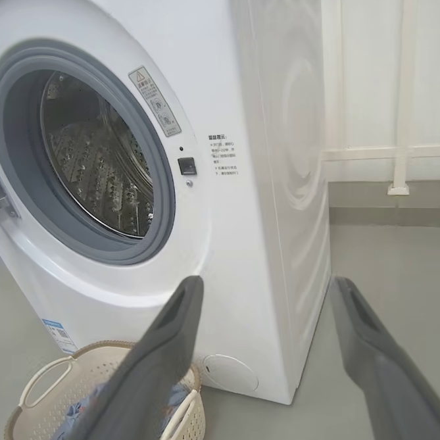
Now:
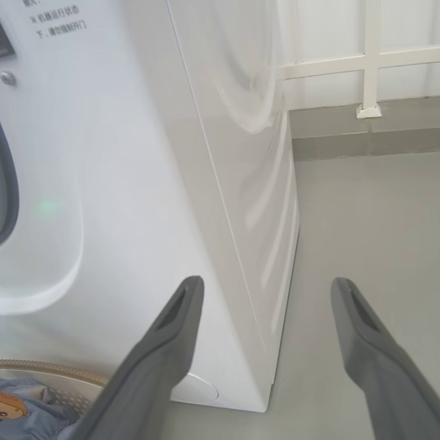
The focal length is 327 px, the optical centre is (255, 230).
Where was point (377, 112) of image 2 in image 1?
[405, 191]
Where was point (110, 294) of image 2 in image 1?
[207, 299]
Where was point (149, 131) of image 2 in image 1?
[254, 216]
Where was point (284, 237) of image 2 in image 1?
[317, 282]
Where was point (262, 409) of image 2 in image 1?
[288, 402]
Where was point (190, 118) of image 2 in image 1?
[271, 209]
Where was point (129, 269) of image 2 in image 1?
[224, 284]
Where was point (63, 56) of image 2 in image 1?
[223, 183]
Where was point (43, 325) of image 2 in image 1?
[154, 318]
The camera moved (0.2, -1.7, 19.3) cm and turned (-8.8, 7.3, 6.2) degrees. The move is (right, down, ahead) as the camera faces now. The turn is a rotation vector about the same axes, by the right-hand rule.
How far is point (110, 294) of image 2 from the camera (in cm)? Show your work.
Same point in image 1: (207, 299)
Lens distortion: small
With the camera's turn undone = (207, 299) rotated by (8.8, -7.3, -6.2) degrees = (170, 256)
Disparity in x = 170 - 110 = 60 px
Pixels from centre = 170 - 255 = -85 px
Depth = (focal length · move right - pixels from centre · move ahead) / disparity = (327 · 0.2 - (-85) · 19.3) / 60 = (65.4 - (-1640.5)) / 60 = 1705.9 / 60 = 28.4 cm
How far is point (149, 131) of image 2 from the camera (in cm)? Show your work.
Same point in image 1: (254, 216)
Lens distortion: small
With the camera's turn undone = (254, 216) rotated by (8.8, -7.3, -6.2) degrees = (207, 167)
Disparity in x = 207 - 149 = 58 px
Pixels from centre = 207 - 255 = -48 px
Depth = (focal length · move right - pixels from centre · move ahead) / disparity = (327 · 0.2 - (-48) · 19.3) / 58 = (65.4 - (-926.4)) / 58 = 991.8 / 58 = 17.1 cm
